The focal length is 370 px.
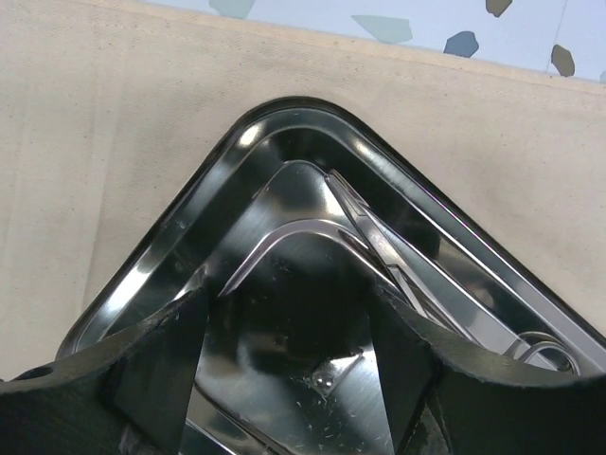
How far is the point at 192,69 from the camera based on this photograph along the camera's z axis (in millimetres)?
138

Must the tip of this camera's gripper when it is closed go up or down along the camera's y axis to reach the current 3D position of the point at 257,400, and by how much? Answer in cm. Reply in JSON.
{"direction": "down", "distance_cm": 4.6}

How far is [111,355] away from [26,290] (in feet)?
0.314

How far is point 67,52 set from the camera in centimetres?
13.5

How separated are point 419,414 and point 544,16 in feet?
0.513

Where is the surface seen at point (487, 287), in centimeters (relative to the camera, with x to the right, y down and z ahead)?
(7.3, 2.3, 15.0)

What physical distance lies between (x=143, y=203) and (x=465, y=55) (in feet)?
0.457

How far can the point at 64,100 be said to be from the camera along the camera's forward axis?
0.449 ft

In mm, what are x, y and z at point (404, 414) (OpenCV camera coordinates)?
(25, 48, 96)

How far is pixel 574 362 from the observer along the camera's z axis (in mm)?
155

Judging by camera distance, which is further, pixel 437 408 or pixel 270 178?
pixel 270 178

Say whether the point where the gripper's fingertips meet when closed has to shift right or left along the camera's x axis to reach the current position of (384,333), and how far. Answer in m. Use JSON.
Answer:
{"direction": "right", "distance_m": 0.032}

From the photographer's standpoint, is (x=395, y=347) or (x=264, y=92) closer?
(x=395, y=347)

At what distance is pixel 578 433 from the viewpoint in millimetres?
41

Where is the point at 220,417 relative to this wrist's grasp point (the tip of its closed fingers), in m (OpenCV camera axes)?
(-0.029, 0.053, 0.004)

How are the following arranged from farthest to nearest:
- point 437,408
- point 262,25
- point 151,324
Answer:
point 262,25
point 151,324
point 437,408

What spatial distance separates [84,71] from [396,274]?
0.141m

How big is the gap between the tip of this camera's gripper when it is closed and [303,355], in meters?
0.027

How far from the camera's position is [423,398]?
0.081 m

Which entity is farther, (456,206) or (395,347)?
(456,206)

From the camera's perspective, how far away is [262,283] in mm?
145

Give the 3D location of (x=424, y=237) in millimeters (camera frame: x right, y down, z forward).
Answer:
(46, 3, 146)

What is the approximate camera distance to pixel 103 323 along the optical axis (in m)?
0.145

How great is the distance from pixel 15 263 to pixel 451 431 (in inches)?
6.40

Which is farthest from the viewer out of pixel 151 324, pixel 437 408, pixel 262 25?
pixel 262 25

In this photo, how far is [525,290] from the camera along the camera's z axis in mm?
151

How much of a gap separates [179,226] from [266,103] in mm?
57
